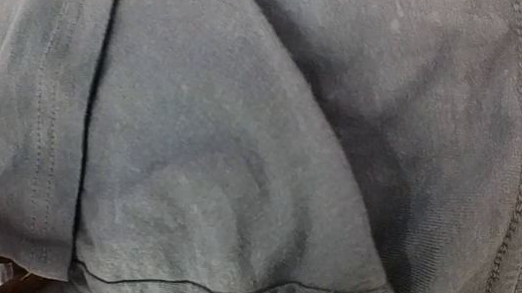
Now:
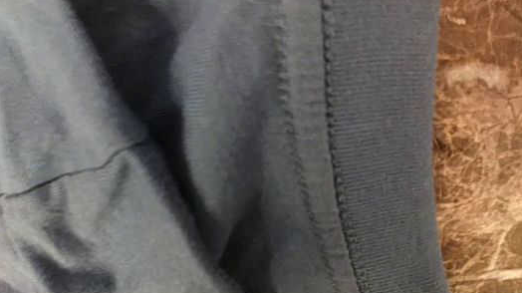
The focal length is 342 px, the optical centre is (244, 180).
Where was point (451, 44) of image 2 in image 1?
out of view
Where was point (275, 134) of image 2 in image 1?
[481, 276]
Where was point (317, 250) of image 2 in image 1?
out of view
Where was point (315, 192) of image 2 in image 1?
out of view
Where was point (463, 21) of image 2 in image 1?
out of view
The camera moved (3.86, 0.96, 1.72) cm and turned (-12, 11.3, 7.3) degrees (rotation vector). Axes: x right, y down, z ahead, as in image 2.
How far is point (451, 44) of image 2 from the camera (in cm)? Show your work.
Match in image 1: out of view, so can't triangulate
Estimated depth ≈ 5.4 cm
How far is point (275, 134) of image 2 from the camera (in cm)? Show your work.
Match in image 1: (481, 276)
Lens distortion: too large to triangulate
Estimated depth ≈ 6.2 cm
